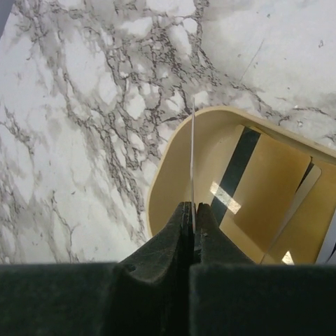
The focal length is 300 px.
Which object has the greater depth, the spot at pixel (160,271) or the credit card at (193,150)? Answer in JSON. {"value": "credit card at (193,150)"}
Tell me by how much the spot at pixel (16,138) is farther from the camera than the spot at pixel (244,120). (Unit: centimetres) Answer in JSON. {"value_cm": 22.3}
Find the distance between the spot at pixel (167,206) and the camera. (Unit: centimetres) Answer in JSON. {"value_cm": 20.2}
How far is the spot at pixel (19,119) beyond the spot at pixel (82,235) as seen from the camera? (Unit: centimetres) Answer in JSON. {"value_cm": 9.5}
